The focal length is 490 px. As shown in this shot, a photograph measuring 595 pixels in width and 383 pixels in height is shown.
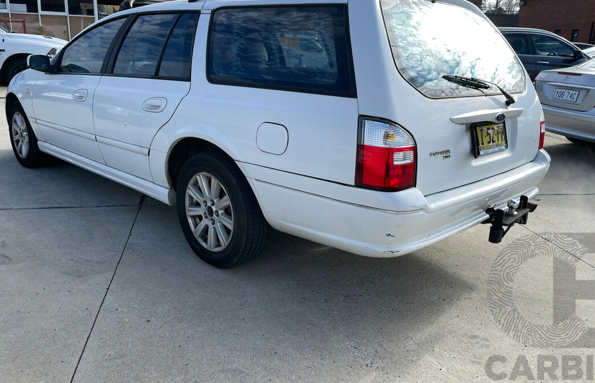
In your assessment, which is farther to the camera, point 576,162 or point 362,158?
point 576,162

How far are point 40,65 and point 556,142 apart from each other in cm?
706

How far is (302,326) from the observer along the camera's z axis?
8.65ft

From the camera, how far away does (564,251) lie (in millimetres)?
3668

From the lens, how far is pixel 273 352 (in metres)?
2.42

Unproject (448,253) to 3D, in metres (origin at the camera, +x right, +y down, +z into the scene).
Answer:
(1.09, 0.45, 3.54)

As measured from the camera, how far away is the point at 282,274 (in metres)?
3.20

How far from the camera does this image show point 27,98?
482 centimetres

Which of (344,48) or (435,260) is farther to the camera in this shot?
(435,260)

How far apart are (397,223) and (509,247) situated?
177cm

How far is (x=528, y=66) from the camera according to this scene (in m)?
9.10

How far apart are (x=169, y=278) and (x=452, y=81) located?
2.06 meters

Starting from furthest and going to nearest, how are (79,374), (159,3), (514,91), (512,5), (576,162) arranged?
(512,5) > (576,162) > (159,3) > (514,91) > (79,374)

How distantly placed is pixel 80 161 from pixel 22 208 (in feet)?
2.05

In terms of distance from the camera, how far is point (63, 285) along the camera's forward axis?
2.95m

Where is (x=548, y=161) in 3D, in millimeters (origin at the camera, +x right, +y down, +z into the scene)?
(1710, -205, 3325)

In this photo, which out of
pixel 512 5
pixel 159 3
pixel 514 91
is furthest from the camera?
pixel 512 5

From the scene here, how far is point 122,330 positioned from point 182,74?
166cm

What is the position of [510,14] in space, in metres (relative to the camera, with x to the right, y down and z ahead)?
(19.10, -15.93, 43.32)

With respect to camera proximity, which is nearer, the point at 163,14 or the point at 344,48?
the point at 344,48

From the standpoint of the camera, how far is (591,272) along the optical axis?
3337 millimetres

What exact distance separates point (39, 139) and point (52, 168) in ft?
1.78

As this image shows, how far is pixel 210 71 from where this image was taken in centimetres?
303
